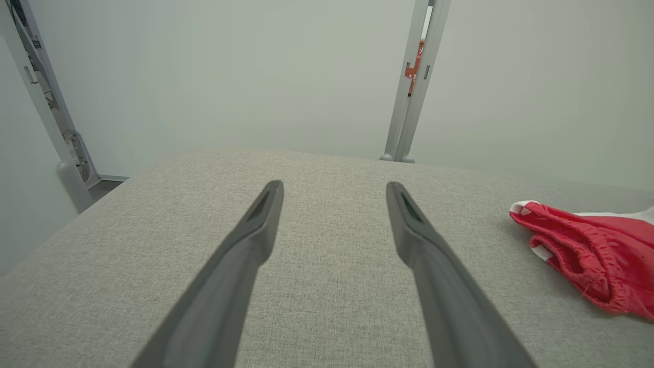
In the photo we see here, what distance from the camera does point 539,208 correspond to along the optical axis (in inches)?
10.12

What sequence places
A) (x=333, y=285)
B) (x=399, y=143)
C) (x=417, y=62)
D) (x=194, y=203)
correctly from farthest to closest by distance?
1. (x=399, y=143)
2. (x=417, y=62)
3. (x=194, y=203)
4. (x=333, y=285)

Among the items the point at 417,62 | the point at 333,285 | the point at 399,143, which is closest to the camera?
the point at 333,285

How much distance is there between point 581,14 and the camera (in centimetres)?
55.3

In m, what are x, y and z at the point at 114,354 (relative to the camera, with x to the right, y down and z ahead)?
(-0.150, 0.127, 0.166)

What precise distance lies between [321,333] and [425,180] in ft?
0.920

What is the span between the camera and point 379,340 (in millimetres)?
183

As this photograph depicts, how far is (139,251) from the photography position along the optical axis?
24.0 cm

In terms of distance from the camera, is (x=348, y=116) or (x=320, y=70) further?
(x=348, y=116)

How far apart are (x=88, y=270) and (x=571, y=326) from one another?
428mm

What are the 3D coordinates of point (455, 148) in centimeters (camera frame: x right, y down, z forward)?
(38.6, -8.0, 74.8)

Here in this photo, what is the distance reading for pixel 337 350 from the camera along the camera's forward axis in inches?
6.94

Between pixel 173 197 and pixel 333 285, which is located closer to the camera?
pixel 333 285

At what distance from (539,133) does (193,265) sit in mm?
904

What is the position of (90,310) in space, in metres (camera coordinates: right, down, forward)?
(-0.190, 0.108, 0.189)

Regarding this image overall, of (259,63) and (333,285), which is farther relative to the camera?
(259,63)

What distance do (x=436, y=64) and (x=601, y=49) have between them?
0.416m

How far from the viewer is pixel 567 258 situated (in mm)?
221

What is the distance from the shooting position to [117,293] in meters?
0.203

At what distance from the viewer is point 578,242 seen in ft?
0.732

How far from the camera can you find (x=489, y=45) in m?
0.602

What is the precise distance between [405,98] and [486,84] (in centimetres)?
20.9

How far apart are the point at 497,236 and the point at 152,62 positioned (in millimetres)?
847
